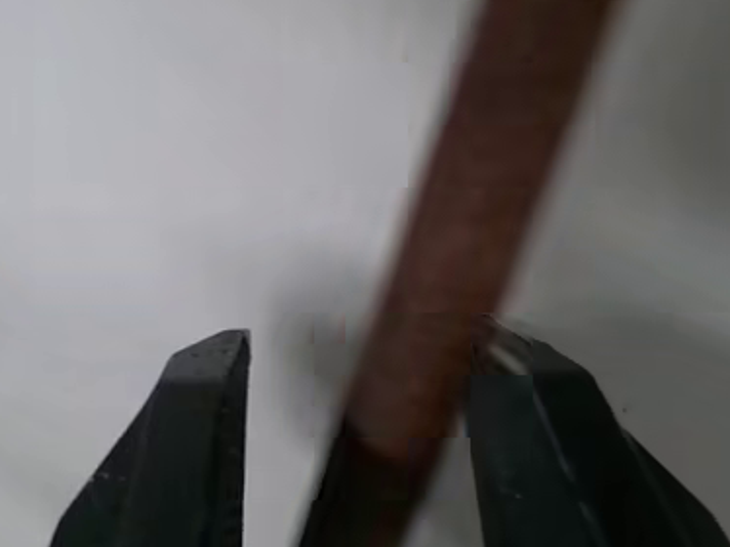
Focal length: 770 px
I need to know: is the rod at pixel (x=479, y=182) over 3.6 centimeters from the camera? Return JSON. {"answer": true}
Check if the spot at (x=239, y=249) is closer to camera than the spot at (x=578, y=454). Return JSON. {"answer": false}
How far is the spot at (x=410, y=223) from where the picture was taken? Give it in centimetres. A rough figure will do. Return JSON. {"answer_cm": 9}
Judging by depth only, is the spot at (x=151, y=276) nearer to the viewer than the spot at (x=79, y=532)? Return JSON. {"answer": false}
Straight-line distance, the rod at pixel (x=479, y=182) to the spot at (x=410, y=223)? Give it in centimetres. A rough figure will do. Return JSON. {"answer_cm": 1}
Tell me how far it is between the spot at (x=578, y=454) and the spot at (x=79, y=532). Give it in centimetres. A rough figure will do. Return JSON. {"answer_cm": 4}
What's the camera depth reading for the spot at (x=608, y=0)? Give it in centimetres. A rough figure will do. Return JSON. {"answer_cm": 8}
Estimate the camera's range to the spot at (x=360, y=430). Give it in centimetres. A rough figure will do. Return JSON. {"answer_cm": 9}
